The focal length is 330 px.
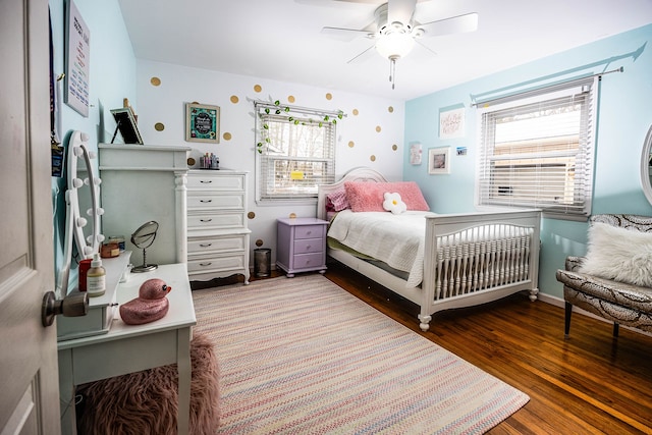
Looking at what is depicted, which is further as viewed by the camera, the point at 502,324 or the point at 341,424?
the point at 502,324

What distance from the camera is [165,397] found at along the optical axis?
1.23 m

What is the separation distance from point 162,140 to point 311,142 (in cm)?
168

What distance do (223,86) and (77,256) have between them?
114 inches

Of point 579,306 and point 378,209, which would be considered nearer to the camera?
point 579,306

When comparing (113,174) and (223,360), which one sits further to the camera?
(223,360)

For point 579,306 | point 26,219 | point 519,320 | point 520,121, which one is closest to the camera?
point 26,219

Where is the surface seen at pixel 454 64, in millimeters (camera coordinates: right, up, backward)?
(1258, 1492, -3227)

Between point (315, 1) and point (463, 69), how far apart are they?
6.58 ft

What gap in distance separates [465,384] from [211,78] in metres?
3.63

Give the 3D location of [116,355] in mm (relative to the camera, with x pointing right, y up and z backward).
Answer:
(-636, -418, -1004)

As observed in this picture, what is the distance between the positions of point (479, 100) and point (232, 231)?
3.00m

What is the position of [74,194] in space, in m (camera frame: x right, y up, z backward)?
(-0.89, 0.08, -1.17)

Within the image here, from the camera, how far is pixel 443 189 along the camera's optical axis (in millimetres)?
4121

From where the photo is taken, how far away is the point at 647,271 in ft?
6.86

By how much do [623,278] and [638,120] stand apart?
125 centimetres

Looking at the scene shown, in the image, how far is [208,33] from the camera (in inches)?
106

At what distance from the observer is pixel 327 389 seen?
1.77m

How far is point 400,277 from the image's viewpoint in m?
2.75

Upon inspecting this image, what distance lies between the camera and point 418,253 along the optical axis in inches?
97.7

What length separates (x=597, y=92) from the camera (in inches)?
107

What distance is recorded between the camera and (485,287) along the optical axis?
9.09 feet

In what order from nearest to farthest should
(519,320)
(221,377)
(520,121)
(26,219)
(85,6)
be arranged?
(26,219) → (85,6) → (221,377) → (519,320) → (520,121)
